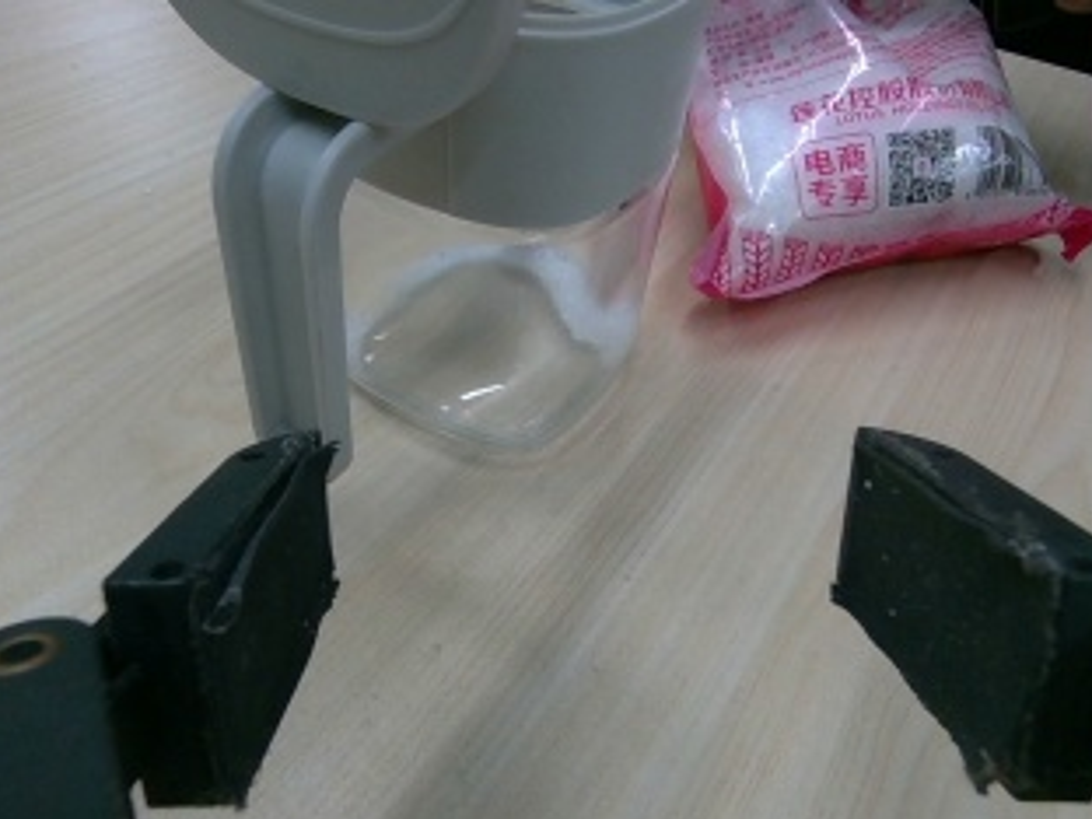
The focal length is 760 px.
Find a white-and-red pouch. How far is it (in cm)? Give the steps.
Location: (859, 138)
Edge pixels: (698, 149), (1027, 142)
Apparent span = sqrt((1027 - 698)^2 + (149 - 142)^2) = 329 px
Physical span: about 10.1 cm
Distance from the camera = focal length * physical span / apparent span = 760 * 10.1 / 329 = 23.3 cm
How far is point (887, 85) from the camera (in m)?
0.228
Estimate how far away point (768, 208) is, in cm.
22.4
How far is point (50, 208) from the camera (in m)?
0.251
